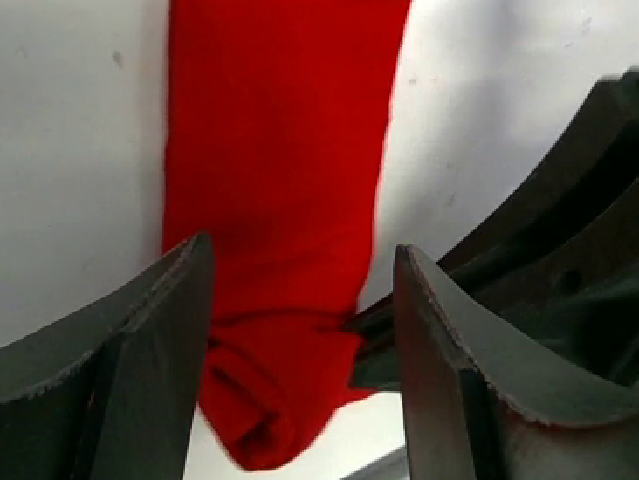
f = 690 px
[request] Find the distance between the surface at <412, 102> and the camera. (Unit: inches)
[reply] 9.5 inches
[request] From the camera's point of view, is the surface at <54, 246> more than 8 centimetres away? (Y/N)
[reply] Y
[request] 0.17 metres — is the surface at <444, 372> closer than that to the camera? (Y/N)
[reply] Y
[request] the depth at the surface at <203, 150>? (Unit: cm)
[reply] 18.8 centimetres
